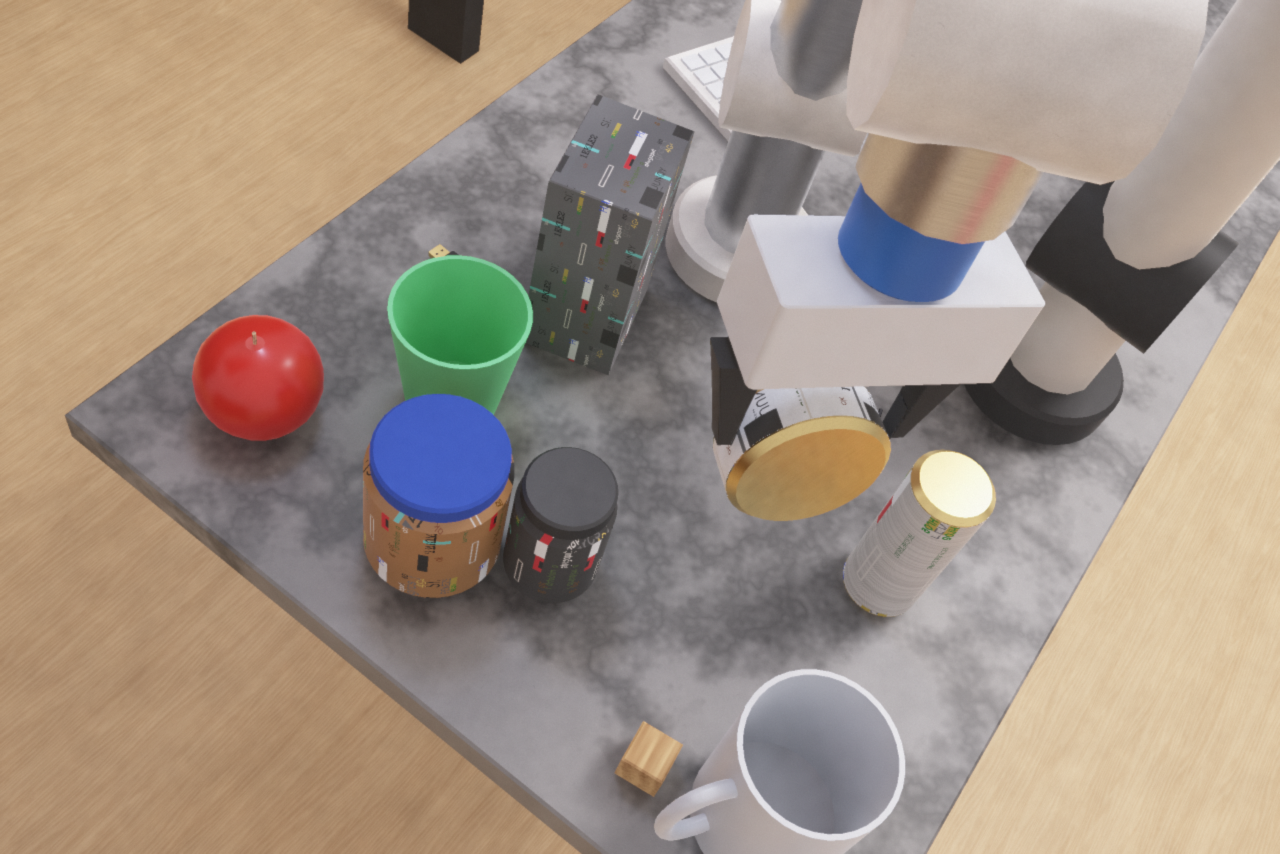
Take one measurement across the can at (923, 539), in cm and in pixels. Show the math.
Actual span ~ 5.2 cm
Edges: (884, 506), (950, 561)
Apparent span = sqrt((950 - 884)**2 + (561 - 506)**2) = 86 px
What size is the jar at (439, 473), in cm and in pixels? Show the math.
Actual span ~ 12.9 cm
Edges: (439, 394), (439, 597)
Apparent span = 597 - 394 = 203 px
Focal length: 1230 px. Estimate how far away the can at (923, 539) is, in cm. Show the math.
Distance = focal length * actual span / apparent span = 1230 * 5.2 / 86 = 74.4 cm
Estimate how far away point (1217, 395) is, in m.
2.00
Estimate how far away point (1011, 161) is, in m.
0.44
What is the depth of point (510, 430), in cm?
84.9
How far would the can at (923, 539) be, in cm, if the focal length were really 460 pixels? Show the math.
Distance = focal length * actual span / apparent span = 460 * 5.2 / 86 = 27.8 cm
